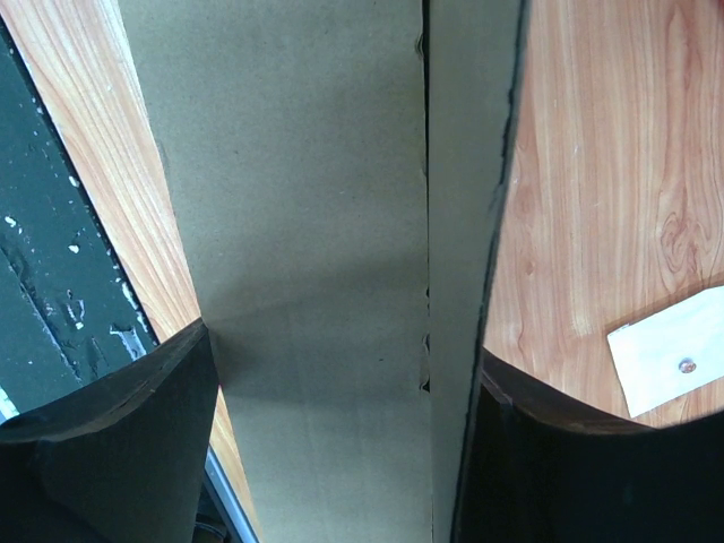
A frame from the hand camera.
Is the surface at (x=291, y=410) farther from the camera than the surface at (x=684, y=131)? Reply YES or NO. NO
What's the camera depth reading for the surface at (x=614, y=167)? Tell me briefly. 31.9 cm, roughly.
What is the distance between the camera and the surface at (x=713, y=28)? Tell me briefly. 29.2 cm, roughly.
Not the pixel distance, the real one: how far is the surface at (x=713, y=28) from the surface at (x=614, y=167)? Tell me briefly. I'd say 8.8 cm.
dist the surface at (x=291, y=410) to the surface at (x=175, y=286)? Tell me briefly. Estimated: 20.9 cm.
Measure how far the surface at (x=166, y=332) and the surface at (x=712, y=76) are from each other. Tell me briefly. That's roughly 37.8 cm.
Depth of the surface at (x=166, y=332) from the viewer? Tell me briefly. The surface at (x=166, y=332) sits about 32.7 cm away.
